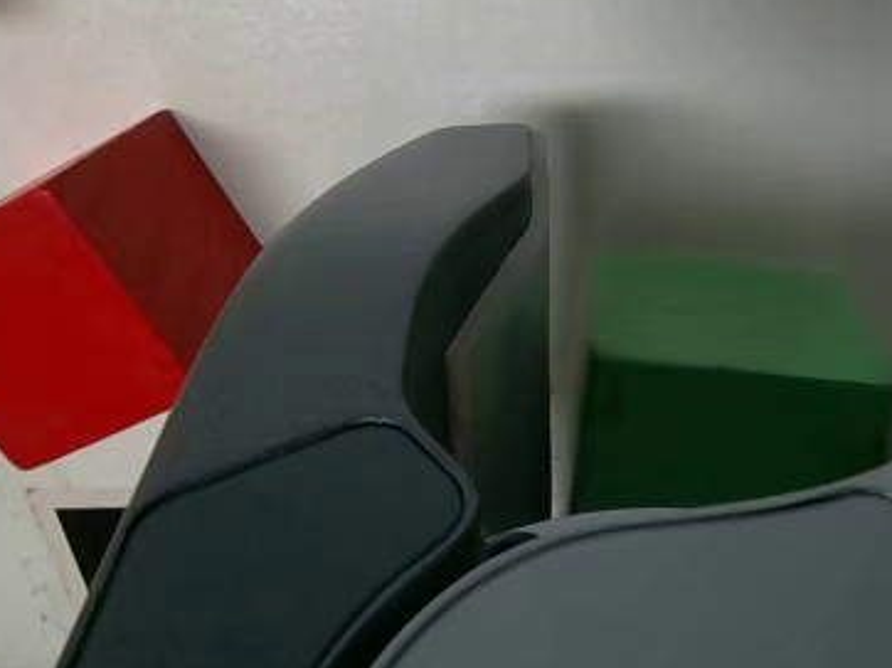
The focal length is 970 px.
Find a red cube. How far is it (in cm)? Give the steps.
Position in the image: (62, 311)
Opposite edges: (20, 193), (152, 416)
Span in pixels = sqrt((152 - 20)^2 + (416 - 193)^2) = 259 px
Actual span ≈ 4.2 cm
Distance from the camera = focal length * actual span / span in pixels = 970 * 4.2 / 259 = 15.7 cm
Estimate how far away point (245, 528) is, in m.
0.070
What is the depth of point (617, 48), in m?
0.162
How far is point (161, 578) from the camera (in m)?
0.067
